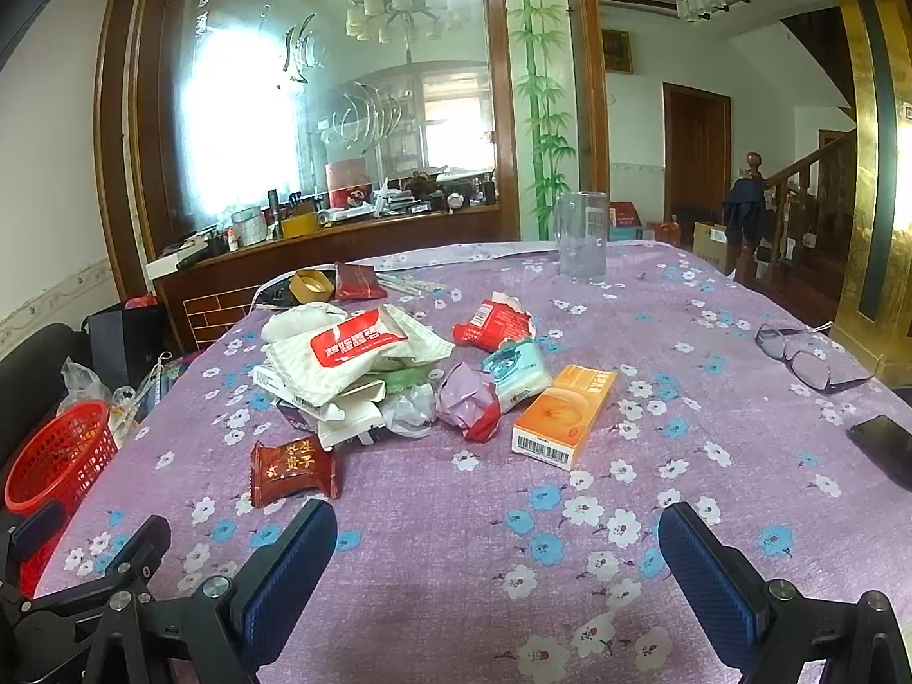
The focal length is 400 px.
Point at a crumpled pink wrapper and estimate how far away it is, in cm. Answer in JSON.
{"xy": [469, 399], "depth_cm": 28.1}
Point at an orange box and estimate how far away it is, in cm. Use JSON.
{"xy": [564, 414], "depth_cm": 28.0}
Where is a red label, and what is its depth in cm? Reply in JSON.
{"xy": [355, 350], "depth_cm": 25.3}
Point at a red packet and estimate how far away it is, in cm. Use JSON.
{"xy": [491, 328], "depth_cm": 45.8}
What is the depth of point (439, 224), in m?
0.934
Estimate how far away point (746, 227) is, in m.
2.359
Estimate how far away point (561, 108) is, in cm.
93.3
